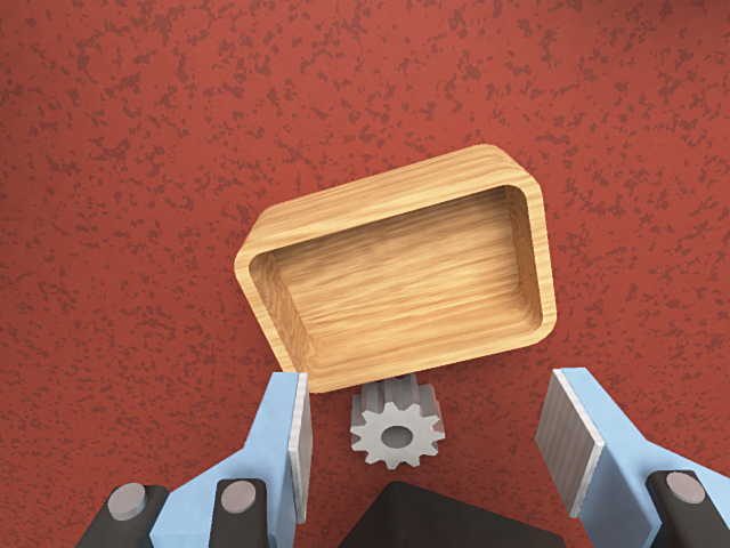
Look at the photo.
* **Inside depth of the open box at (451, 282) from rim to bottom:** 24 mm
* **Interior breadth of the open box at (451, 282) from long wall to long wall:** 48 mm
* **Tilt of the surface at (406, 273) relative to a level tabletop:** 0 deg
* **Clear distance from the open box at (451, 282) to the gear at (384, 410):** 20 mm
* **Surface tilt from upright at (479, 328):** 0 deg
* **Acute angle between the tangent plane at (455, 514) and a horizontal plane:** 90 deg
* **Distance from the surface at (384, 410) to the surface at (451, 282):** 53 mm
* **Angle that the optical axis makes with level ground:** 62 deg
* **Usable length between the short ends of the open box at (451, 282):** 76 mm
